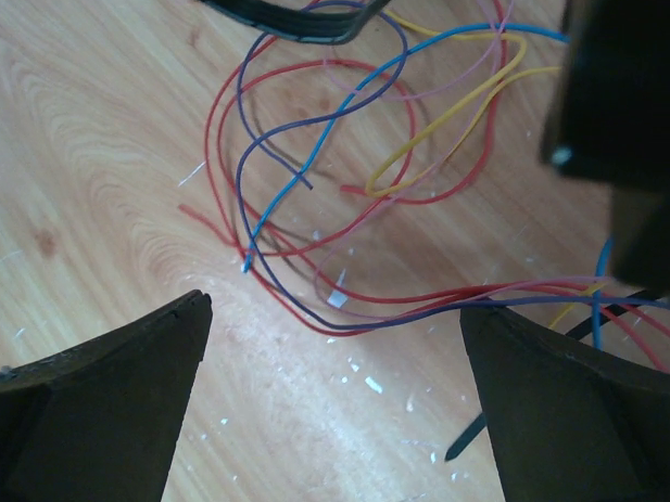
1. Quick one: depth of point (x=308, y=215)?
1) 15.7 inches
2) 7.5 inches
2
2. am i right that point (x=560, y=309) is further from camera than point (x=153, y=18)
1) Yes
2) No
2
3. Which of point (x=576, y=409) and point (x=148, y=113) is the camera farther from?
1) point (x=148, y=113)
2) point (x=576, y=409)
1
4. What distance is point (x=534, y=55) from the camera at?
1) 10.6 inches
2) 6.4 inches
2
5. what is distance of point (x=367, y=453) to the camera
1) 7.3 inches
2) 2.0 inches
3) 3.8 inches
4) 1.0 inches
1
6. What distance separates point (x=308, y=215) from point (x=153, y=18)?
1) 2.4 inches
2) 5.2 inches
2
